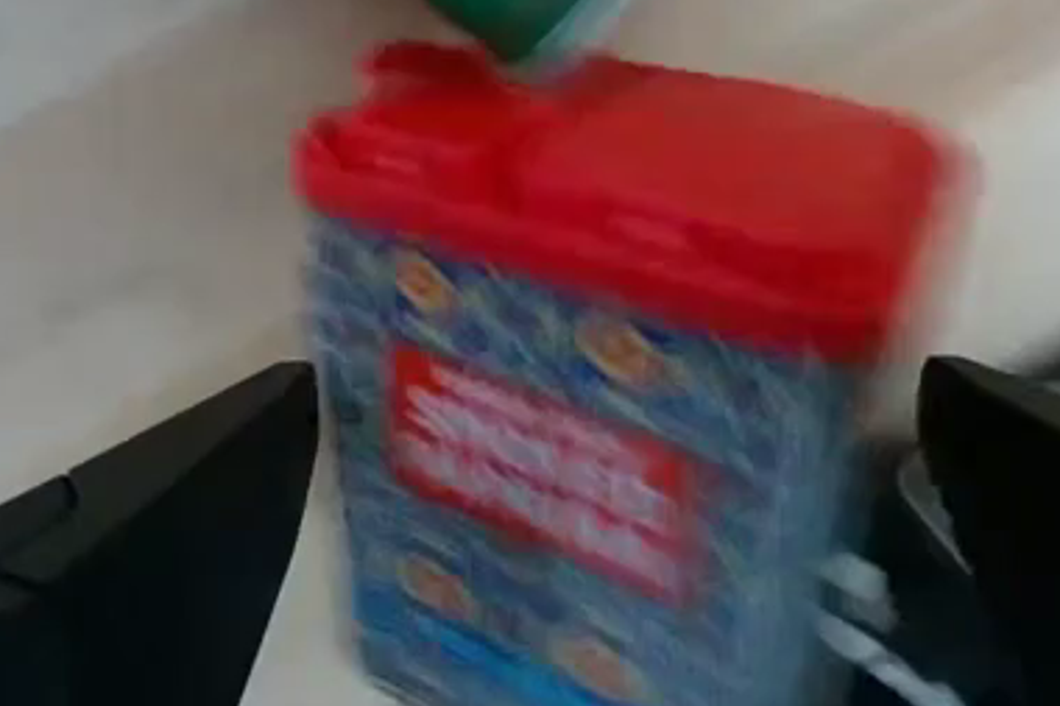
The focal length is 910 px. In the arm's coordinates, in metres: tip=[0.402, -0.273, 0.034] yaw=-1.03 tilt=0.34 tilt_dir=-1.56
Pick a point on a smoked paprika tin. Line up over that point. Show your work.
Smoked paprika tin: at (620, 241)
Spot straight below the gripper: (621, 394)
Error right in the picture ≈ -0.005 m
Error up in the picture ≈ 0.028 m
Picture right, in the arm's axes = (cos(yaw), sin(yaw)) = (cos(-1.03), sin(-1.03)) = (0.515, -0.857)
Picture up, in the arm's axes = (-sin(yaw), cos(yaw)) = (0.857, 0.515)
Move = error right × picture right + error up × picture up = -0.005 × (0.515, -0.857) + 0.028 × (0.857, 0.515) = (0.021, 0.019) m
Goal = tip + move = (0.402, -0.273) + (0.021, 0.019) = (0.423, -0.254) m
Distance to move = √(0.021² + 0.019²) = 0.028 m
Already lined up (within 0.02 m)? 0.028 ≥ 0.02, so no
